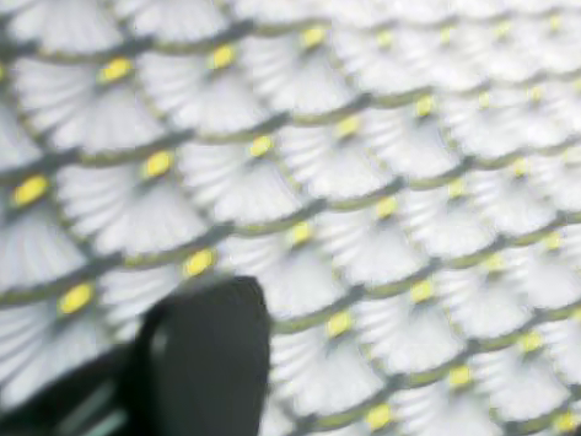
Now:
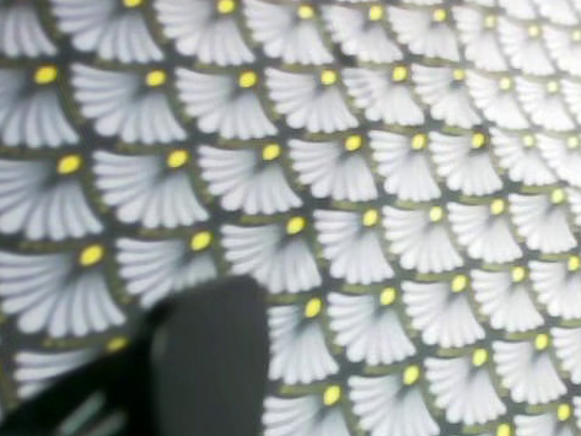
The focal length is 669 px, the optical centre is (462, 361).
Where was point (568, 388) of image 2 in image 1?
[335, 292]
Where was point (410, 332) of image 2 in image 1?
[64, 241]
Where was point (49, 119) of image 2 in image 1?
out of view
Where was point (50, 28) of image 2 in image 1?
out of view
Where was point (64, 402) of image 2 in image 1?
on the gripper
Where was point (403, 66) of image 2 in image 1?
out of view
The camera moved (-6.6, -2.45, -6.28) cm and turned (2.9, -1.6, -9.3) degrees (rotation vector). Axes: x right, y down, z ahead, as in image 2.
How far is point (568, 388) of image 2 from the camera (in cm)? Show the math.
Same point in image 1: (335, 292)
Lens distortion: small
Without the rotation = (335, 292) rotated by (-2.9, 1.6, 9.3) degrees = (365, 308)
Shift in x = 365 - 568 = -203 px
Pixels from centre = 365 - 462 = -97 px
Depth = (focal length * move right - pixels from centre * move ahead) / shift = (669 * (-6.6) - (-97) * (-6.28)) / (-203) = (-4415.4 - 609.16) / (-203) = -5024.56 / (-203) = 24.8 cm
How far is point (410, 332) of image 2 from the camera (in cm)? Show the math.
Same point in image 1: (64, 241)
Lens distortion: small
Without the rotation = (64, 241) rotated by (-2.9, 1.6, 9.3) degrees = (114, 218)
Shift in x = 114 - 410 = -296 px
Pixels from centre = 114 - 462 = -348 px
Depth = (focal length * move right - pixels from centre * move ahead) / shift = (669 * (-6.6) - (-348) * (-6.28)) / (-296) = (-4415.4 - 2185.44) / (-296) = -6600.84 / (-296) = 22.3 cm
